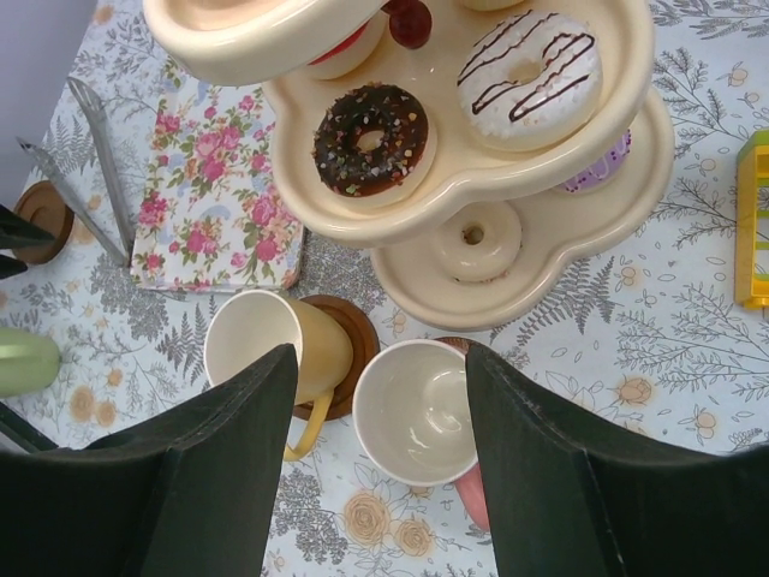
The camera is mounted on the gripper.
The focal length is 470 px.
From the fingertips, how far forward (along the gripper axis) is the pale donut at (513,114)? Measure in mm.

About 119 mm.

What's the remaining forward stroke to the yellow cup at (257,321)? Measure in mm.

About 124 mm.

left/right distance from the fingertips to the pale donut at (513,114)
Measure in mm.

Right by 60 mm.

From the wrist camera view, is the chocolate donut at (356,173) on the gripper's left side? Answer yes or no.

Yes.

